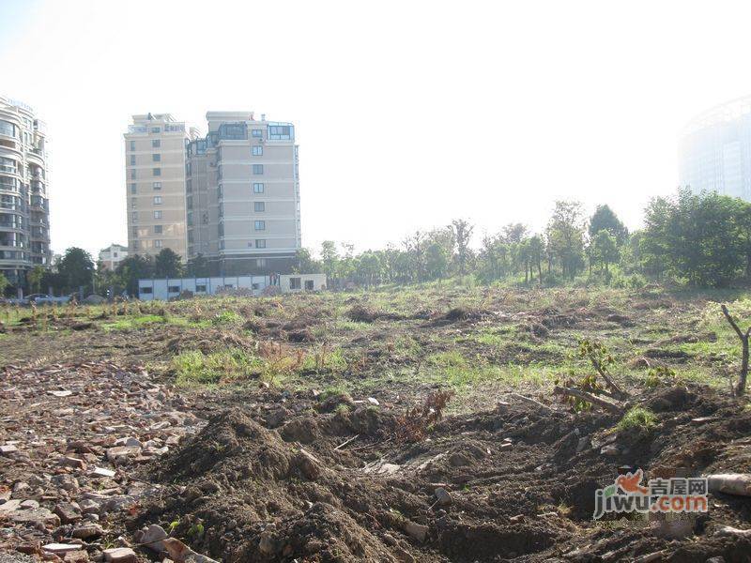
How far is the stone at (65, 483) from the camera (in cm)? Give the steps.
Endpoints: (54, 476), (78, 489)
True size ≈ 26.1 cm
Apparent size = √((78 - 54)² + (489 - 476)²) = 27 px
Focal length ≈ 610 px
Depth = focal length · true size / apparent size = 610 · 26.1 / 27 = 589.7 cm
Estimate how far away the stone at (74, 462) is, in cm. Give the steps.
Endpoints: (59, 459), (85, 465)
True size ≈ 28.1 cm
Apparent size = √((85 - 59)² + (465 - 459)²) = 27 px
Depth = focal length · true size / apparent size = 610 · 28.1 / 27 = 634.9 cm
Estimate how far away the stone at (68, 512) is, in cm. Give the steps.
Endpoints: (54, 511), (81, 511)
True size ≈ 22.1 cm
Apparent size = 81 - 54 = 27 px
Depth = focal length · true size / apparent size = 610 · 22.1 / 27 = 499.3 cm
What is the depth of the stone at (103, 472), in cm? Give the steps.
Endpoints: (92, 470), (115, 474)
True size ≈ 24.0 cm
Apparent size = √((115 - 92)² + (474 - 470)²) = 23 px
Depth = focal length · true size / apparent size = 610 · 24.0 / 23 = 636.5 cm
